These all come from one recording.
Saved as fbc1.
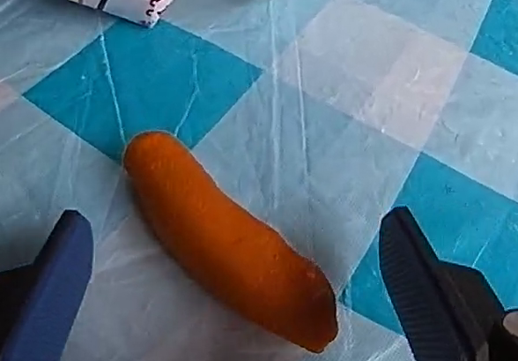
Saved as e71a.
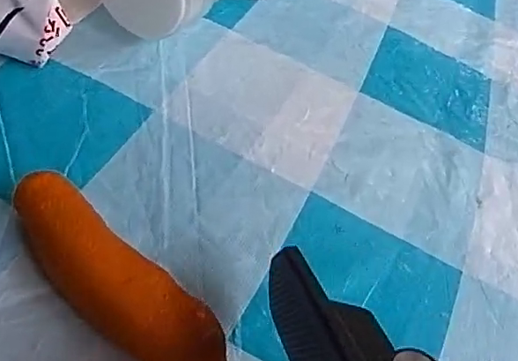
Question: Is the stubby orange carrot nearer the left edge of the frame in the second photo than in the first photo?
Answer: Yes.

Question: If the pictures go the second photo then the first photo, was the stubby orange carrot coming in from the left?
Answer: Yes.

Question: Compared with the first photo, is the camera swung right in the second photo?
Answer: Yes.

